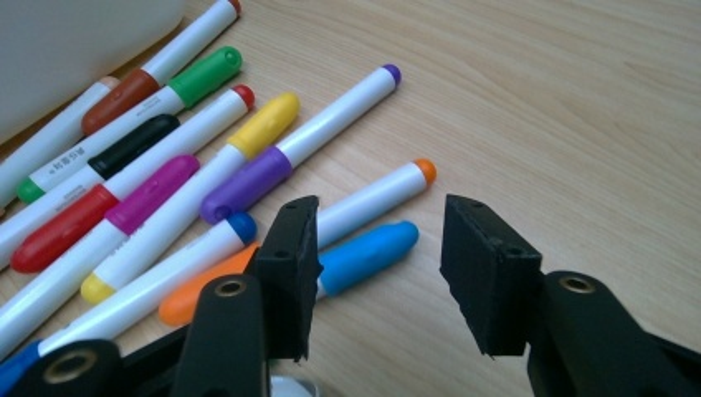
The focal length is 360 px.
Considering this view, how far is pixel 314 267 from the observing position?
3.70 inches

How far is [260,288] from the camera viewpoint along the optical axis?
6.9 cm

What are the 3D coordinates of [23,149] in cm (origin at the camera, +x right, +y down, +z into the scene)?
(-16.5, -2.5, 18.0)

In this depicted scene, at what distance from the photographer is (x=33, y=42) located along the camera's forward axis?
175 mm

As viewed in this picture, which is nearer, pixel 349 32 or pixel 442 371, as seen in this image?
pixel 442 371

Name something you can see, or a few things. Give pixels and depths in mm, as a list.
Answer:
- blue-capped marker (364, 255): 149 mm

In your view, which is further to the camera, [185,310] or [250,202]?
[250,202]

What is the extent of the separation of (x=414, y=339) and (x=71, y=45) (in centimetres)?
22.6

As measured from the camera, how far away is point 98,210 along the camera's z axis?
16.4 cm

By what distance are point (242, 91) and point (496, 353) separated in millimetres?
182

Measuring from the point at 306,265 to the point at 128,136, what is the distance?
154mm

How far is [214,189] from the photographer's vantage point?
168 millimetres

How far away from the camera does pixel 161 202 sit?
0.545 ft

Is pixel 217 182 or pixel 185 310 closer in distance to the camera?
pixel 185 310

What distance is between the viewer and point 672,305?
15.3 centimetres

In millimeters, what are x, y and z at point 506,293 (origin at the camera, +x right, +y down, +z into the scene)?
(32, 19, 73)

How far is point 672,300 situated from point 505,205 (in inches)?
3.06

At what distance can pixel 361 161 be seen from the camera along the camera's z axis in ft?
0.632
